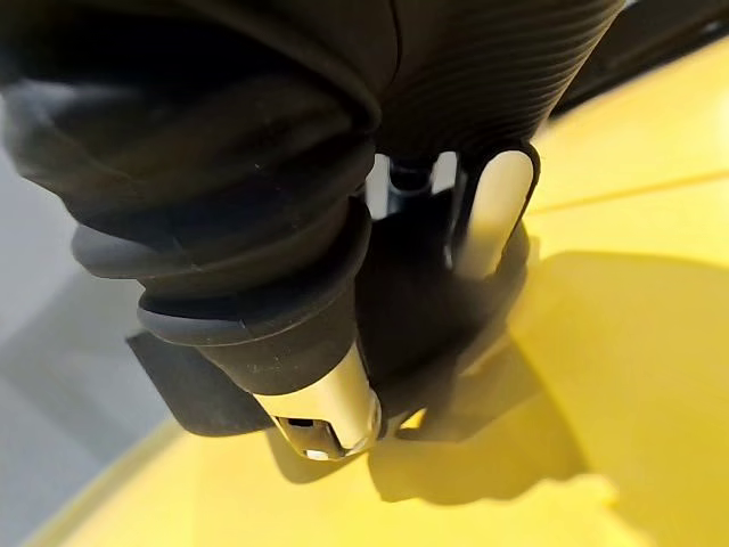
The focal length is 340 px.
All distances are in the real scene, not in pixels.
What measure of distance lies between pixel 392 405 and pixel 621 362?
69 millimetres

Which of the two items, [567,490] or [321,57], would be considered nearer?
[321,57]

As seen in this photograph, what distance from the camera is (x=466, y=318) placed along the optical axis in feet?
0.406

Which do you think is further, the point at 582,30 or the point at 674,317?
the point at 674,317

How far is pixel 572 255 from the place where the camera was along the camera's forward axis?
0.139 m

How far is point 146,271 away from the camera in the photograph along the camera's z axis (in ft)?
0.189

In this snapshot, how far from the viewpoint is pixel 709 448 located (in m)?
0.067

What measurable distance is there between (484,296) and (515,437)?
48mm

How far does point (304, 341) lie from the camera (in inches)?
2.93

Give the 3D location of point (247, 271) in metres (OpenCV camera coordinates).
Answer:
(-0.019, -0.003, 0.060)

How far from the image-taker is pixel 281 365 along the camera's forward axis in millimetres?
76

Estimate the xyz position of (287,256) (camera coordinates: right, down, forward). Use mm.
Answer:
(-12, -5, 61)

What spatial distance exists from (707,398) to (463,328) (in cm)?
6.4

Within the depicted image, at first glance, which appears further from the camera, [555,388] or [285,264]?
[555,388]

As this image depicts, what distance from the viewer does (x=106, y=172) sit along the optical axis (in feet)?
0.149

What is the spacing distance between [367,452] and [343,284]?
8.2 centimetres

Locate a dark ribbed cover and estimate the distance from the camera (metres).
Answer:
[229,171], 0.050 metres

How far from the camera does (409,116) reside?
7.2 cm
